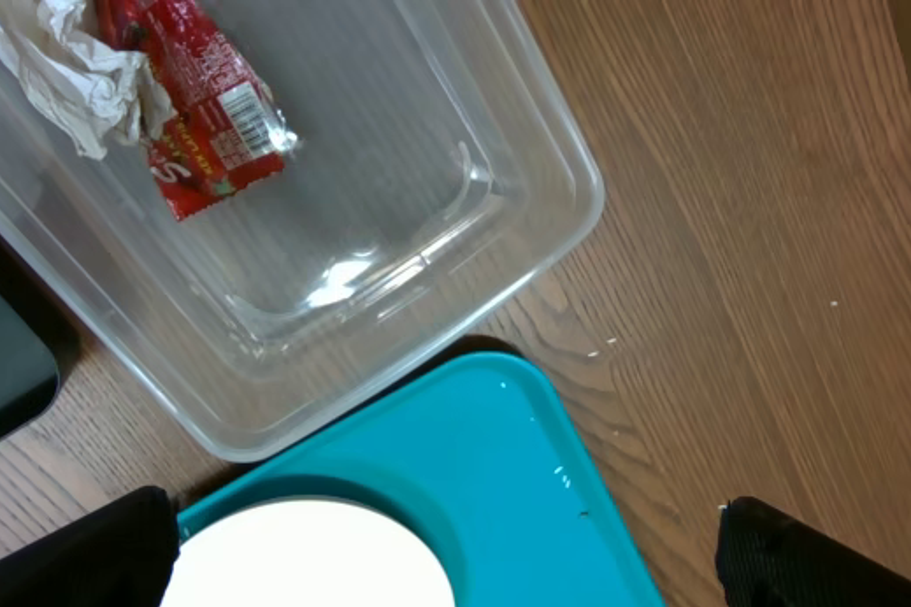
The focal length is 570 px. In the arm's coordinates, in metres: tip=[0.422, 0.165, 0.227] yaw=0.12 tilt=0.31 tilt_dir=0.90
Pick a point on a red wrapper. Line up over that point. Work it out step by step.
Red wrapper: pixel (223, 142)
Where the gripper would land: (356, 280)
Gap right in the image ~ -0.060 m
Gap up in the image ~ 0.070 m
Image right, in the arm's axes = (cos(yaw), sin(yaw)) = (cos(0.12), sin(0.12)) = (0.993, 0.120)
Image up, in the arm's axes = (-sin(yaw), cos(yaw)) = (-0.120, 0.993)
Move = gap right * image right + gap up * image up = -0.060 * (0.993, 0.120) + 0.070 * (-0.120, 0.993) = (-0.068, 0.062) m
New position = tip + move = (0.422, 0.165) + (-0.068, 0.062) = (0.354, 0.227) m
Distance to move = sqrt((-0.068)**2 + 0.062**2) = 0.092 m
Already lined up (within 0.02 m)? 0.092 >= 0.02, so no
